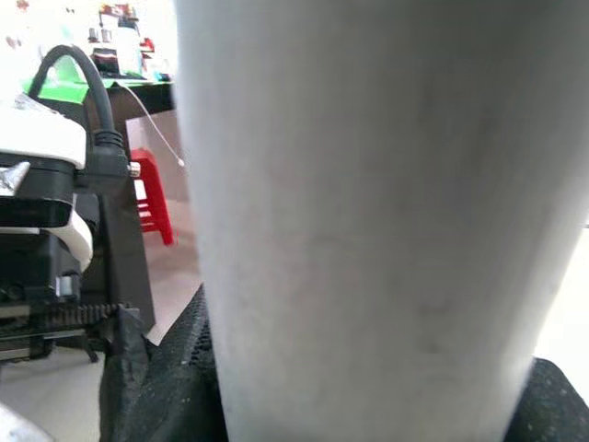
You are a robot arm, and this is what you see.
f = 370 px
I want to know how far the leg located at (x=368, y=212) is from the camera. 4.4 centimeters.
Less than 6 centimeters between the lens and point (x=342, y=216)? Yes.
Guess how far point (x=231, y=98) is from the lens. The depth is 4.5 centimeters.
